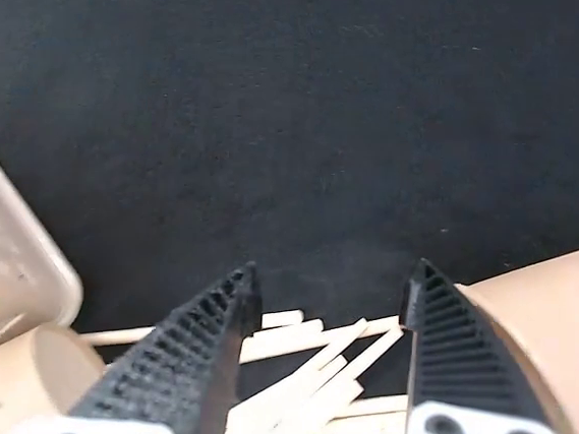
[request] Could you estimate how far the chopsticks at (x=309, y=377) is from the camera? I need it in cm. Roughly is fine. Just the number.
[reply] 19
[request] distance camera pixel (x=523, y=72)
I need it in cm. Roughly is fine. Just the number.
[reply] 22
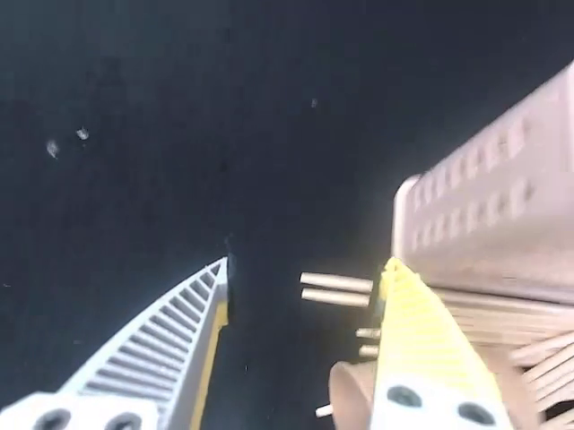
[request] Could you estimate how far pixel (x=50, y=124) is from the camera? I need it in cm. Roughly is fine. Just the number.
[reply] 28
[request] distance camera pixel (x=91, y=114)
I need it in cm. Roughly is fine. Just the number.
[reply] 28
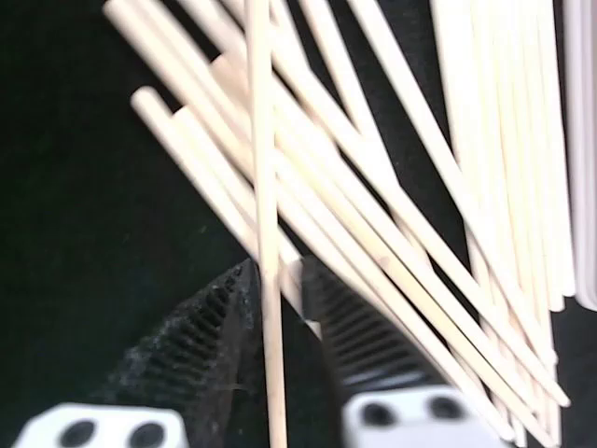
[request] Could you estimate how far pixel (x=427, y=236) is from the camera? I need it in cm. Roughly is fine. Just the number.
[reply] 14
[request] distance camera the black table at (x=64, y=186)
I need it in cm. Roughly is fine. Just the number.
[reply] 12
